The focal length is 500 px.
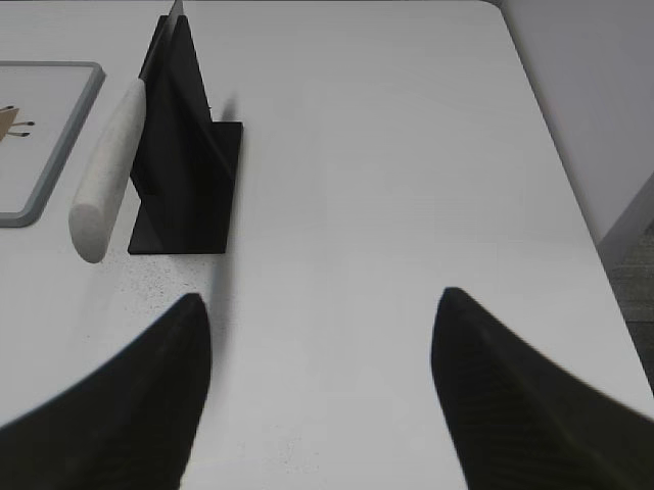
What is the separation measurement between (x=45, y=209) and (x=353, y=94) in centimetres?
31.5

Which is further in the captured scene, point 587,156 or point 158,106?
point 587,156

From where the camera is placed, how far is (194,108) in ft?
1.319

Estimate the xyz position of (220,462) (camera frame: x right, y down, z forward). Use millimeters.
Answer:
(-68, 149, 317)

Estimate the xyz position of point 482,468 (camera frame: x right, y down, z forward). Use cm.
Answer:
(2.7, 4.3, 9.0)

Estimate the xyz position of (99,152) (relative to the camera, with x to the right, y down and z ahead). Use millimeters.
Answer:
(-125, -40, 275)

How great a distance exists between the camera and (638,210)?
38.5 centimetres

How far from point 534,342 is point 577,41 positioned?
0.924 ft

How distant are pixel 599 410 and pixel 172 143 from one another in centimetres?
34.4

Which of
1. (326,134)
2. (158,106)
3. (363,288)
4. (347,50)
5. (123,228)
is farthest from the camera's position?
(347,50)

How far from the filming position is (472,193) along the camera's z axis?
0.451 metres

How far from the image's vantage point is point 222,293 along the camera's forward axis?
15.35 inches

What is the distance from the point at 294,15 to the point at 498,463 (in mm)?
623

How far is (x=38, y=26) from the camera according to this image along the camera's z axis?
0.611 m

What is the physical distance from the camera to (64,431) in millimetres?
67

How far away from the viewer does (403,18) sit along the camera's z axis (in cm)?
62.1

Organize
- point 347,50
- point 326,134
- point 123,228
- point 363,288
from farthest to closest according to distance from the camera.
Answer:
point 347,50
point 326,134
point 123,228
point 363,288

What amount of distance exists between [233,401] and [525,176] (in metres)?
0.320

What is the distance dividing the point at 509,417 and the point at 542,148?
0.452 m

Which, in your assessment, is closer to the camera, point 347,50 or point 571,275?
point 571,275

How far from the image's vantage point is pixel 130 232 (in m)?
0.425

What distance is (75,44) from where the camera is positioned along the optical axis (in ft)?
1.931

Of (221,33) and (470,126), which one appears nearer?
(470,126)
